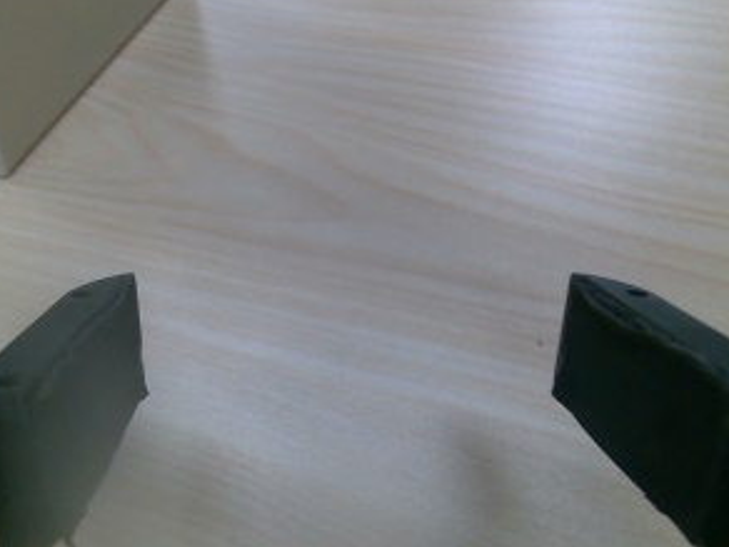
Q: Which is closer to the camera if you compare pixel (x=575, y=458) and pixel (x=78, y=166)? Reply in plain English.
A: Comparing pixel (x=575, y=458) with pixel (x=78, y=166), the nearer to the camera is pixel (x=575, y=458).
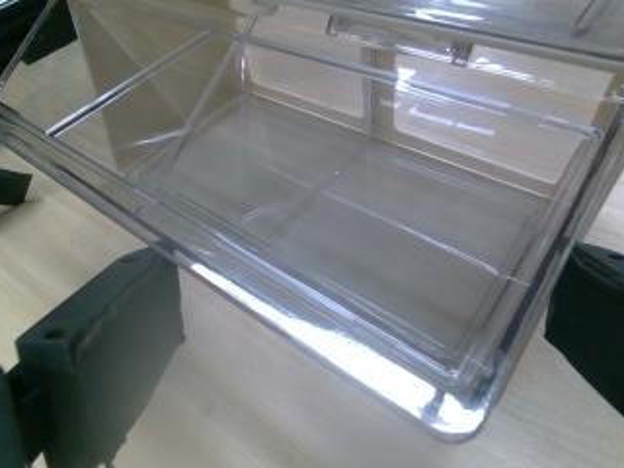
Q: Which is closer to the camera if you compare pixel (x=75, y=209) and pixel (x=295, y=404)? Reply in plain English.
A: Comparing pixel (x=75, y=209) with pixel (x=295, y=404), the nearer to the camera is pixel (x=295, y=404).
